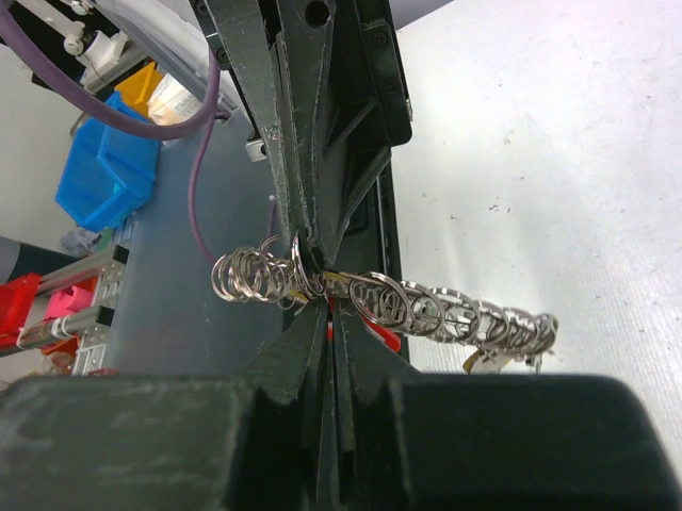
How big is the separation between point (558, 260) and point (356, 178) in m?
0.292

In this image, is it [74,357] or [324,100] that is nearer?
[324,100]

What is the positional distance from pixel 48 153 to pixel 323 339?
8.685ft

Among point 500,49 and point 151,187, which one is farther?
point 151,187

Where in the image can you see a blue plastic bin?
(101, 165)

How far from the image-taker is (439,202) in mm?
476

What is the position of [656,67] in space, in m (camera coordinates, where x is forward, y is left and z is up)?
(0.409, -0.314, 0.184)

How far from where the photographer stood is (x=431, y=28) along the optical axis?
2.011 feet

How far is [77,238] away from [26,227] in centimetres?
39.6

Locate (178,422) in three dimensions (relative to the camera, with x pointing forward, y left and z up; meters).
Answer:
(0.031, 0.012, -0.013)

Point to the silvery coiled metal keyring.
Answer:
[425, 309]

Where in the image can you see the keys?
(486, 363)

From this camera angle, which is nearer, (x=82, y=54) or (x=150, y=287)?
(x=150, y=287)

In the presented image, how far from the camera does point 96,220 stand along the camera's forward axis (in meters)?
0.812

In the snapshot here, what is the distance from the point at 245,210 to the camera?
65.6cm

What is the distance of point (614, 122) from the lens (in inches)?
16.08

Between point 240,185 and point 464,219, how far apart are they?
38.9 cm

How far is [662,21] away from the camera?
42.7 cm

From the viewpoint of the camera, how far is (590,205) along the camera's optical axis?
386mm

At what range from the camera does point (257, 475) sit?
4.4 cm
